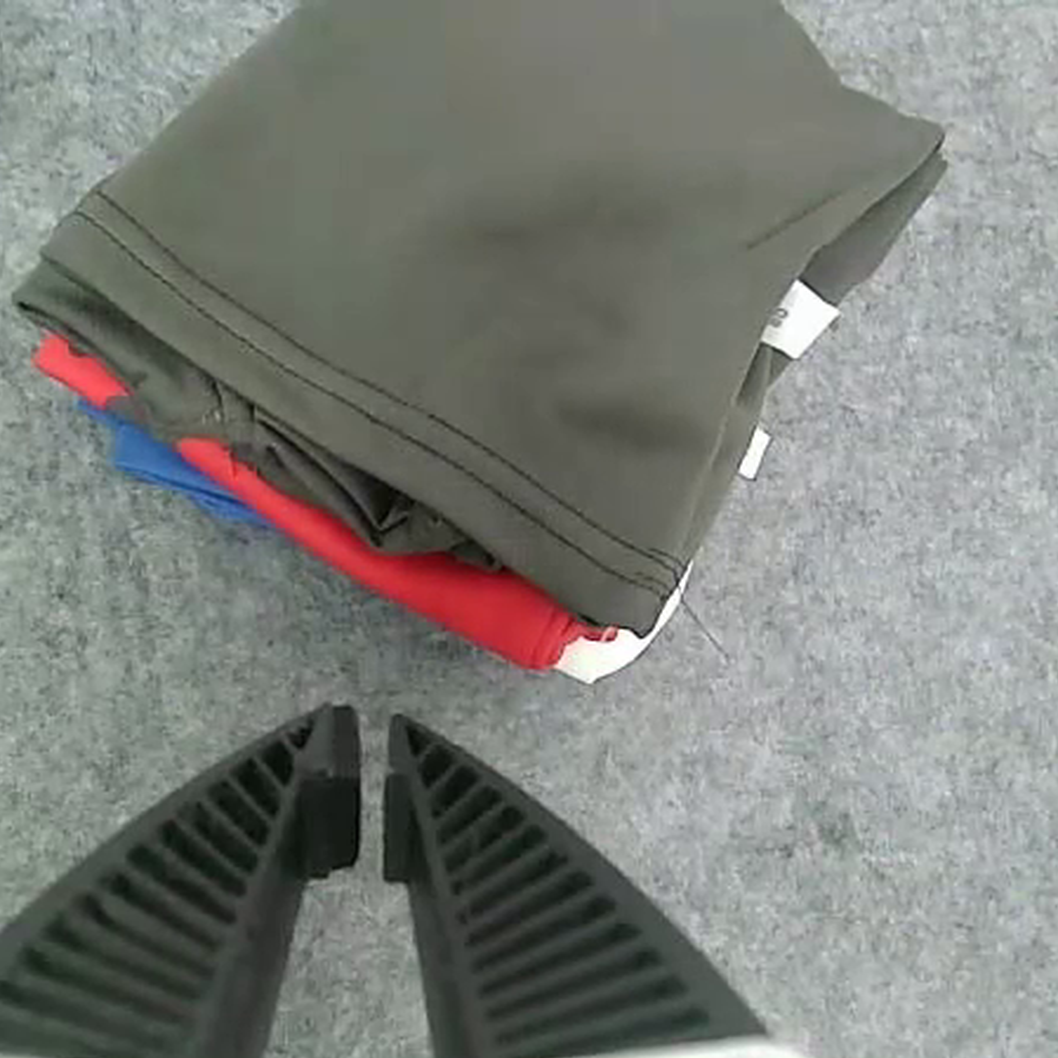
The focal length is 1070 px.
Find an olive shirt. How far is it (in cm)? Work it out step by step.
Pixel: (503, 262)
Edges: (219, 78), (762, 410)
Apparent span = √((762 - 219)² + (410 - 78)²) = 636 px
Actual span ≈ 14.2 cm
Distance = focal length × actual span / apparent span = 1070 × 14.2 / 636 = 23.9 cm
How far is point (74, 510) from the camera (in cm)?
27.1
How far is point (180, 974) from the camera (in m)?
0.089
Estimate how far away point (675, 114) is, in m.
0.245
